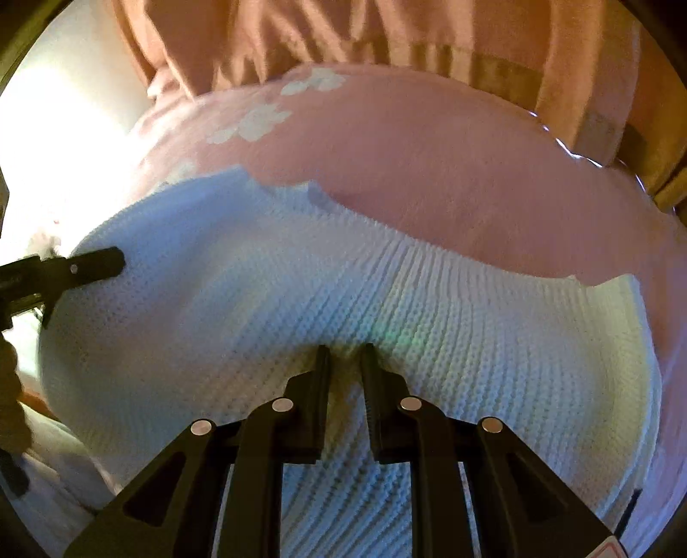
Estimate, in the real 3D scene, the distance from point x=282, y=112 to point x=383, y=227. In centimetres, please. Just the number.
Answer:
23.4
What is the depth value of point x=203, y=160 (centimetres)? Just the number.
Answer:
25.2
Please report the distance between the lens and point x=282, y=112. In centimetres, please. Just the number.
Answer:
28.0
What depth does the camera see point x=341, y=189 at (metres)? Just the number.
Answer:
0.199
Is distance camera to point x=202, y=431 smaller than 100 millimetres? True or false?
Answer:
true
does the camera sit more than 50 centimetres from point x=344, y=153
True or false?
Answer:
false
